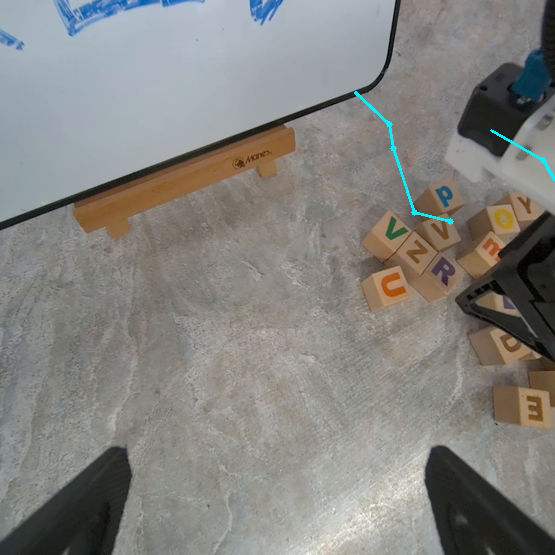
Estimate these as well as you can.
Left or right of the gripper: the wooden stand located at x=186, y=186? Left
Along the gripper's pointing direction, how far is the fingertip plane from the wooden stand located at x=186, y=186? 8.1in
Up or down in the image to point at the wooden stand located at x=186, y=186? Up
